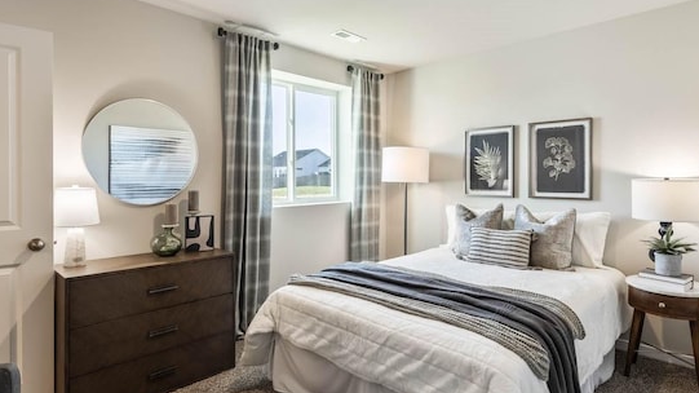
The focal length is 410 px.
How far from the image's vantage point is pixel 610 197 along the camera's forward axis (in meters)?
3.08

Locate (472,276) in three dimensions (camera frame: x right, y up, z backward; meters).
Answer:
(0.79, -0.51, -2.62)

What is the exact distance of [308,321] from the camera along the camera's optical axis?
2.21 metres

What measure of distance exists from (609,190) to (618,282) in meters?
0.77

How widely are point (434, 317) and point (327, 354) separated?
0.61 meters

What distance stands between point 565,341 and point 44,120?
2.85 m

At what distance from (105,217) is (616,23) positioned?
388 centimetres

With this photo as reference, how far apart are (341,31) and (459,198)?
1.91m

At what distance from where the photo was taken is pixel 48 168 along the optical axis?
232cm

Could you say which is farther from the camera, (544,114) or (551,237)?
(544,114)

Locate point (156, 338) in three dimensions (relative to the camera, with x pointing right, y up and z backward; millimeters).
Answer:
(-1140, -841, -2486)

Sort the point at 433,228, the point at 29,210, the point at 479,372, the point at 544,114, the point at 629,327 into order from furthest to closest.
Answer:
the point at 433,228 > the point at 544,114 > the point at 629,327 > the point at 29,210 > the point at 479,372

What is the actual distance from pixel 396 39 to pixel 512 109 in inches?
47.4

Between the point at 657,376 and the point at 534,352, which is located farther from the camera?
the point at 657,376

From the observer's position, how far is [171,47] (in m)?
3.03

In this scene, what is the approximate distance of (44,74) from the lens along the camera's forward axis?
228 centimetres

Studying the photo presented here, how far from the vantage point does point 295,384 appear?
2.37 meters

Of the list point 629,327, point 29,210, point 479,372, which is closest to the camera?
point 479,372

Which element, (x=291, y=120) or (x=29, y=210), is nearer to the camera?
(x=29, y=210)

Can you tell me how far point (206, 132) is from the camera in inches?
128

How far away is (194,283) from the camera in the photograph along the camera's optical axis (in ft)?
8.71

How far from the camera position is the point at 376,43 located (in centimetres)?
366

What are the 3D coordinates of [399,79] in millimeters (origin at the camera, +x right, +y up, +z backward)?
(562, 1290, -4552)
